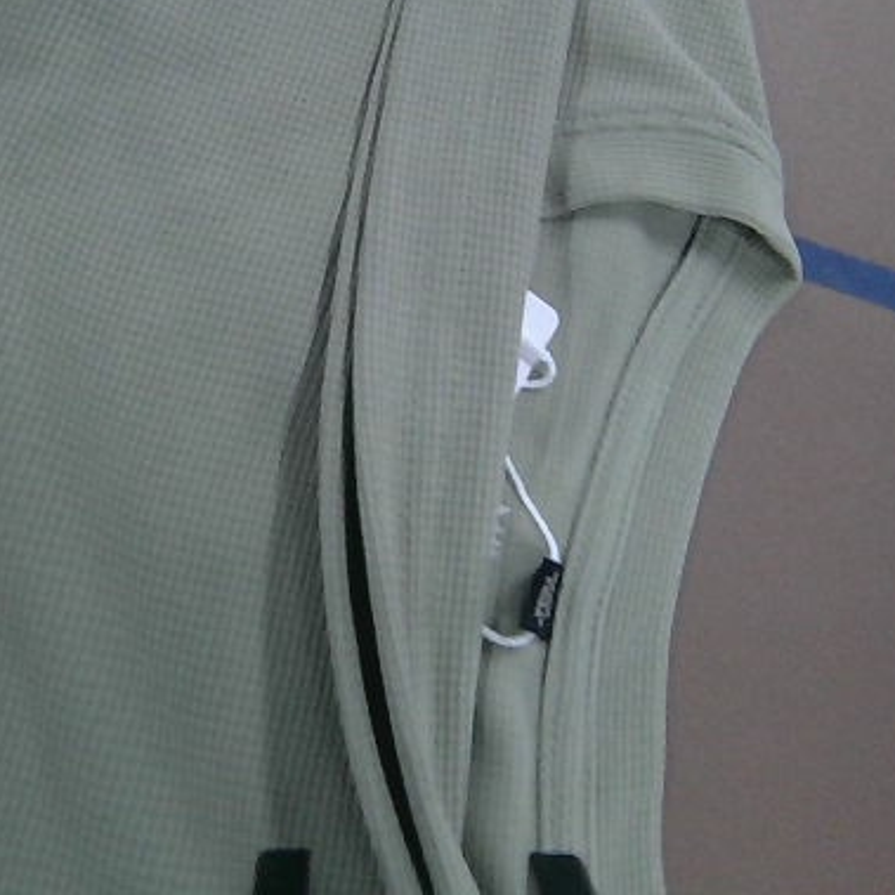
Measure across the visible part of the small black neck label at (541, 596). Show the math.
True size ≈ 1.4 cm
Opposite edges: (535, 633), (548, 559)
Size in pixels = √((548 − 535)² + (633 − 559)²) = 75 px
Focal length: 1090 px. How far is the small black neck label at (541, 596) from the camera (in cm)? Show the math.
Distance from the camera = focal length × true size ÷ size in pixels = 1090 × 1.4 ÷ 75 = 20.3 cm
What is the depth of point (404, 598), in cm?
20.2
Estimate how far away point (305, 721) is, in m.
0.20
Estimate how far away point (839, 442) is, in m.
0.24
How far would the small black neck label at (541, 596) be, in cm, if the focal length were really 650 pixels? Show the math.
Distance from the camera = focal length × true size ÷ size in pixels = 650 × 1.4 ÷ 75 = 12.1 cm
